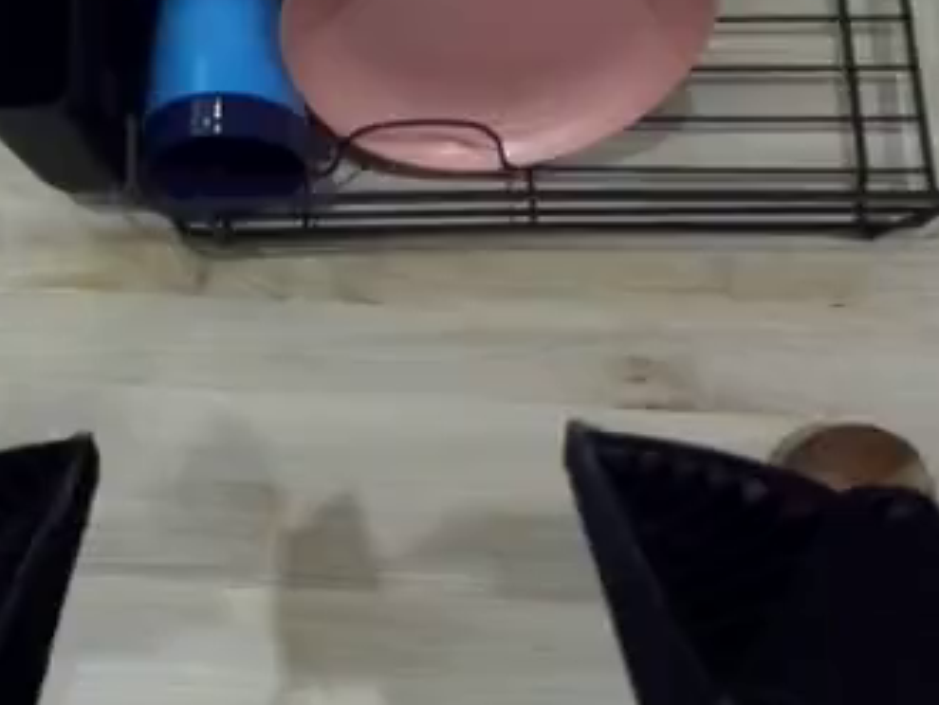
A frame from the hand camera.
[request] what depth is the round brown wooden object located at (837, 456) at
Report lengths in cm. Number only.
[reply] 46.7
